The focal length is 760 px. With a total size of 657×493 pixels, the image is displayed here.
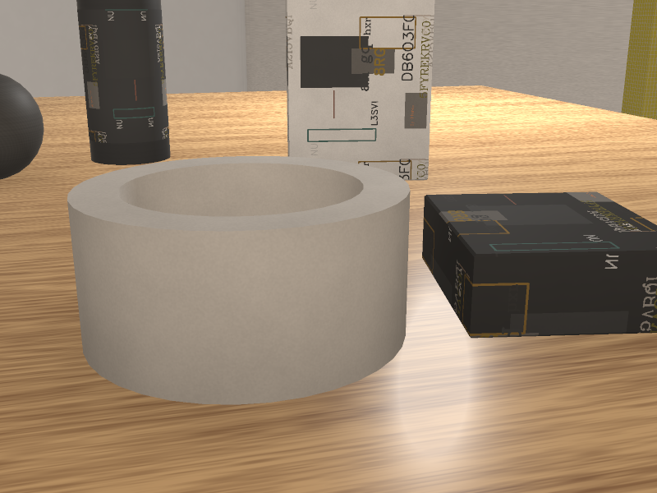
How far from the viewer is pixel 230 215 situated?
280 millimetres

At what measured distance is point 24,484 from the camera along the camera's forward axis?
6.65 inches

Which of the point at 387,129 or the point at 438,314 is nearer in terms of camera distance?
the point at 438,314

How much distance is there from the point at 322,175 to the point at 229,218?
0.072 meters

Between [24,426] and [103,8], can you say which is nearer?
[24,426]

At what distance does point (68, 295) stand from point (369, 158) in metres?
0.234

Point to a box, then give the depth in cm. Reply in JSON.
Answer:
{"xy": [542, 263], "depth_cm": 23.8}

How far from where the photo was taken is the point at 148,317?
200 mm

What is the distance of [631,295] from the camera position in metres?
0.243

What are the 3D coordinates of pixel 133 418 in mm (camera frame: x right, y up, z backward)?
(-50, -44, -196)

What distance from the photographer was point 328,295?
0.202m

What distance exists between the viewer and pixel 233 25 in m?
3.903

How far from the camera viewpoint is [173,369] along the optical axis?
0.202 meters

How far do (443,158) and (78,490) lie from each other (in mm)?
423

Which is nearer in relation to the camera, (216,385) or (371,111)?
(216,385)

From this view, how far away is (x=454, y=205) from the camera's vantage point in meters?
0.296

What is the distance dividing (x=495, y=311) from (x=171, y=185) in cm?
11.8

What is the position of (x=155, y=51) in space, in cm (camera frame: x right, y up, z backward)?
(-11.8, 13.3, -51.8)
